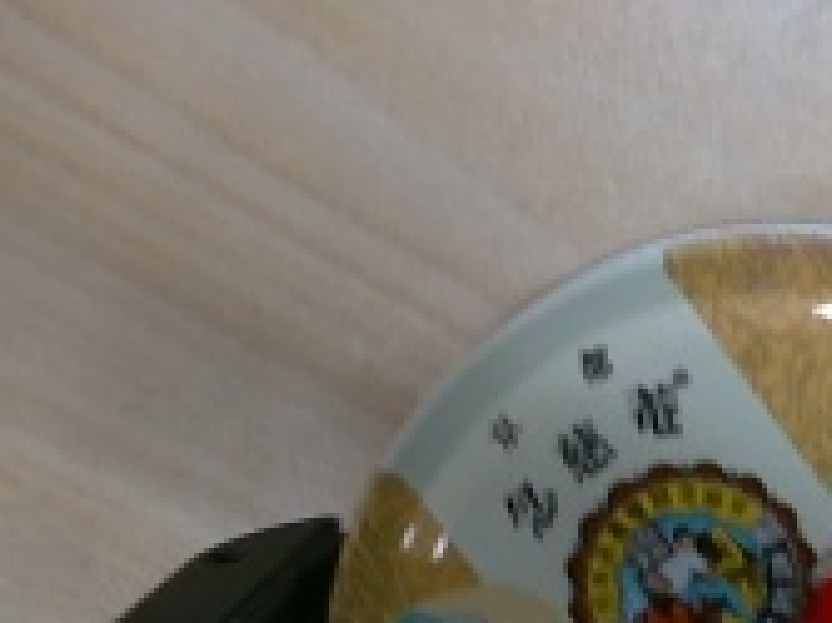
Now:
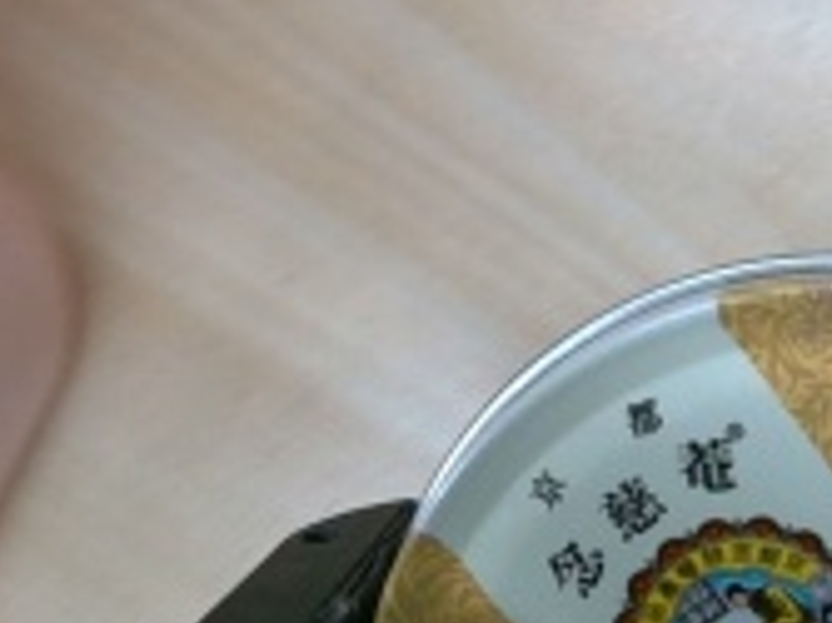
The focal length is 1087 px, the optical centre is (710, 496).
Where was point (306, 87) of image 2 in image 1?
[134, 143]
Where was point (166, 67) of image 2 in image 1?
out of view
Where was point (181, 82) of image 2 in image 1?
out of view
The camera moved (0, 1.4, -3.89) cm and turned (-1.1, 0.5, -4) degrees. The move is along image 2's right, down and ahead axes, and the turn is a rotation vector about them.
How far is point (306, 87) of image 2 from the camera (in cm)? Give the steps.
In image 1: (134, 143)
Lens distortion: small
Without the rotation = (134, 143) rotated by (1.1, -0.5, 4) degrees = (145, 78)
Shift in x = 145 - 306 = -161 px
Pixels from centre = 145 - 710 = -565 px
Depth = (focal length · move right - pixels from centre · move ahead) / shift = (1087 · 0 - (-565) · (-3.89)) / (-161) = (0 - 2197.85) / (-161) = -2197.85 / (-161) = 13.7 cm
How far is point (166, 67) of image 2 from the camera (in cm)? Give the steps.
In image 1: out of view, so can't triangulate
Estimated depth ≈ 13.6 cm
